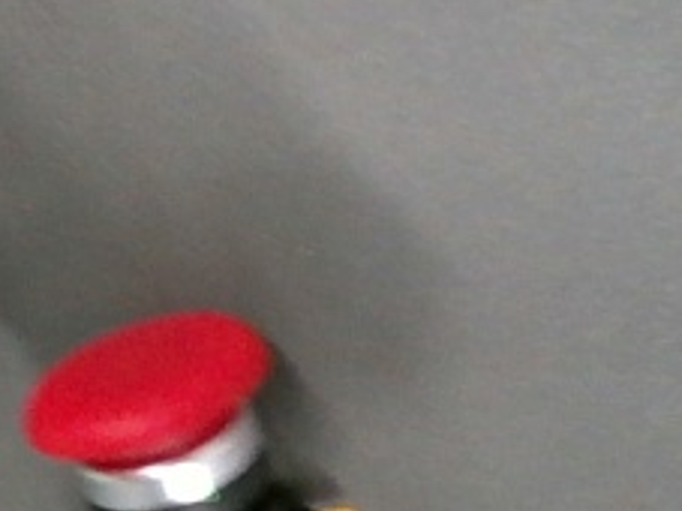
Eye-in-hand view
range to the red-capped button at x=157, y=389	6.6 inches
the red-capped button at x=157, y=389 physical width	1.5 inches
